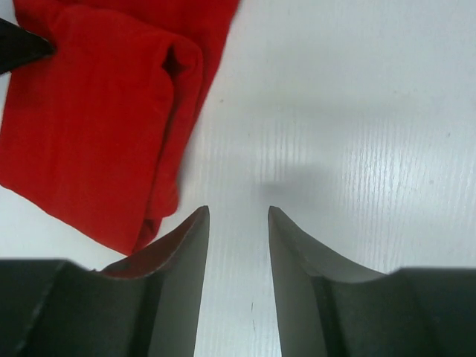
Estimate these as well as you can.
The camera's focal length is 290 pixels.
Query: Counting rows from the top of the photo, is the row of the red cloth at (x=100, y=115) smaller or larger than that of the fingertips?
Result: The row number is smaller for the red cloth at (x=100, y=115).
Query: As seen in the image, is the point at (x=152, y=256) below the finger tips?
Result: Yes.
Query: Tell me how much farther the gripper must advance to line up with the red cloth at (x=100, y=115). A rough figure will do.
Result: Approximately 4 inches.
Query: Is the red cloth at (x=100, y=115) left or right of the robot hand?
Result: I'd say left.
